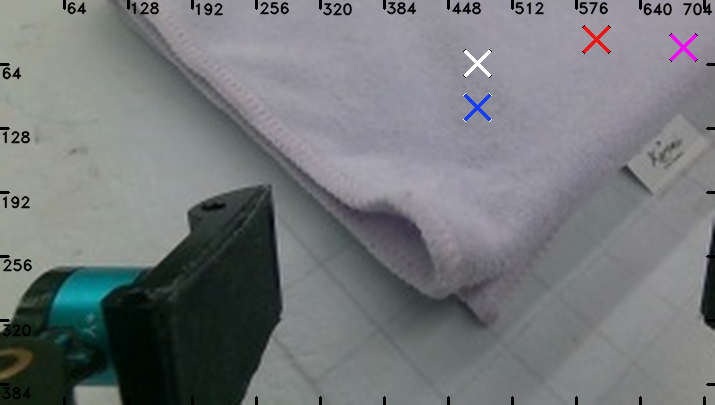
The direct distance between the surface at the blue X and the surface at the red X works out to two inches.
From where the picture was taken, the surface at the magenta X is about seven inches away.
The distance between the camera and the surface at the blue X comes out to seven inches.
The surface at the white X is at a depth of seven inches.
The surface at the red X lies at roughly seven inches from the camera.
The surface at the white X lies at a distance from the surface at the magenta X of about three inches.
